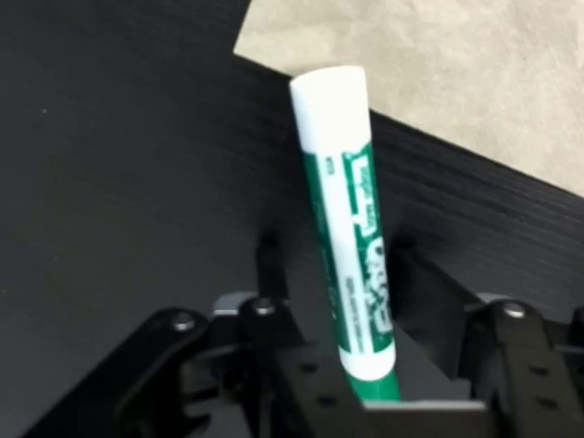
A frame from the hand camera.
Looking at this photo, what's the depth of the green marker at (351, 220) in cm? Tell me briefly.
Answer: It's roughly 14 cm from the lens.
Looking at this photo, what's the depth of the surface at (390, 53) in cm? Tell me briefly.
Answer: It's roughly 14 cm from the lens.
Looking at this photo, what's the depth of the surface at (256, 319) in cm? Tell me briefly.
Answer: It's roughly 12 cm from the lens.
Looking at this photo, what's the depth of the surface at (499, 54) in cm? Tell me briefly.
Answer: It's roughly 14 cm from the lens.
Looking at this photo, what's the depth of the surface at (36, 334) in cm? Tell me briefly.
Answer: It's roughly 19 cm from the lens.
